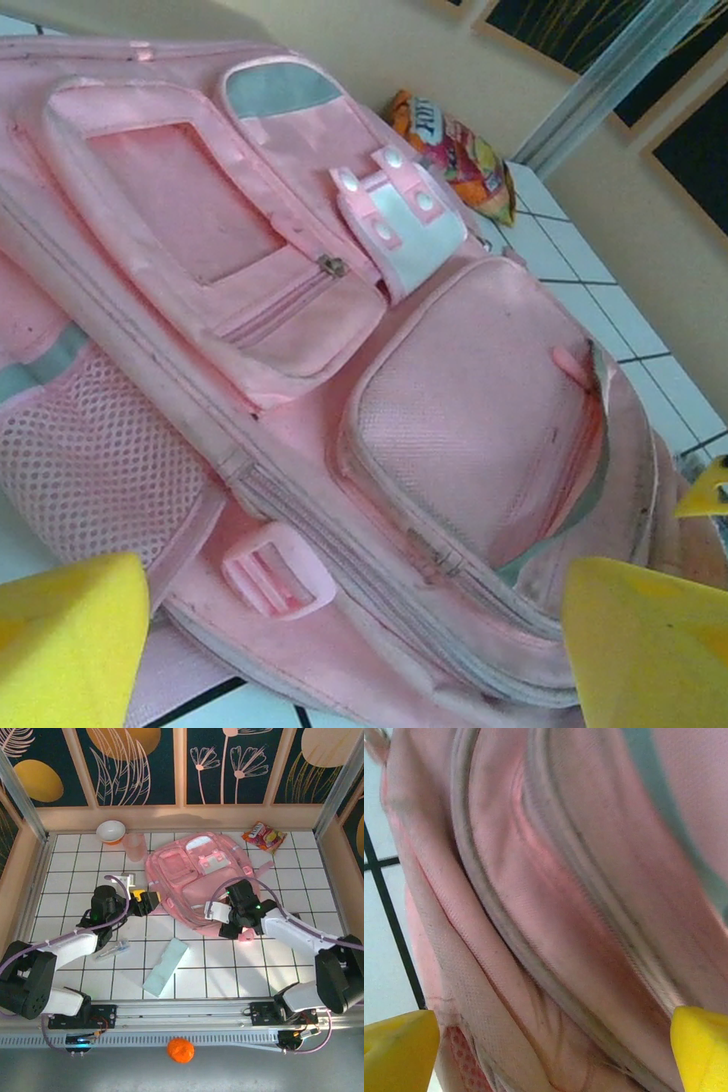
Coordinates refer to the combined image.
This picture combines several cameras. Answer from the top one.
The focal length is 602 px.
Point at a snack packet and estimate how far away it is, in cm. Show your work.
Location: (462, 159)
Endpoints: (398, 92), (515, 213)
Apparent size = √((515 - 398)² + (213 - 92)²) = 168 px
Actual size ≈ 17.2 cm
Distance = focal length × actual size / apparent size = 602 × 17.2 / 168 = 61.6 cm
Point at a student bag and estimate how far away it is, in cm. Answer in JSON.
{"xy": [211, 228], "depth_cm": 26.7}
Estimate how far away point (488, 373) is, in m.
0.300
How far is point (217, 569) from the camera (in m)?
0.206
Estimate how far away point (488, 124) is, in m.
0.730
